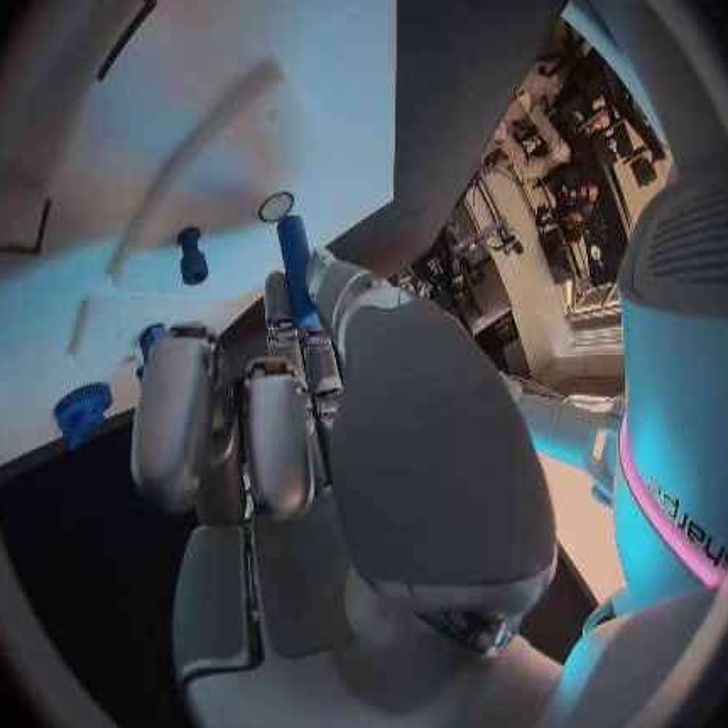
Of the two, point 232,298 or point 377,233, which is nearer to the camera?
point 232,298

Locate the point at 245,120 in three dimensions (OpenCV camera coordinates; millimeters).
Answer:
(-44, -72, 59)

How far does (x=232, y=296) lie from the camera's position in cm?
17.7

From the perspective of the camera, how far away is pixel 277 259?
6.75 inches

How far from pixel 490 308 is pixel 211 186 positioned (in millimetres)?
1540

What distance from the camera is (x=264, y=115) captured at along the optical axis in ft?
0.204

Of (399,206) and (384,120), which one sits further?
(399,206)

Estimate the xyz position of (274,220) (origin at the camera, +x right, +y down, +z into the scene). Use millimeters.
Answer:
(-55, -70, 123)

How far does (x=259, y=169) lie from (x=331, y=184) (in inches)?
2.32

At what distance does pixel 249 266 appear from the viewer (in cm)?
15.2

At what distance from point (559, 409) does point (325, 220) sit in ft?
1.522

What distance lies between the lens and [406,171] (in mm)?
164

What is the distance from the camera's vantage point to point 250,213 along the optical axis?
0.104 m

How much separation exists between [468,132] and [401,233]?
0.175 meters

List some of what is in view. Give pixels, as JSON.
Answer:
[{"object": "slim blue peg", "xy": [293, 272]}]

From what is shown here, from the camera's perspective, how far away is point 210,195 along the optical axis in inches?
2.98

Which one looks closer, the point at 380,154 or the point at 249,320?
the point at 380,154

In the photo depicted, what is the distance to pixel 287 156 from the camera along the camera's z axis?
0.088 metres
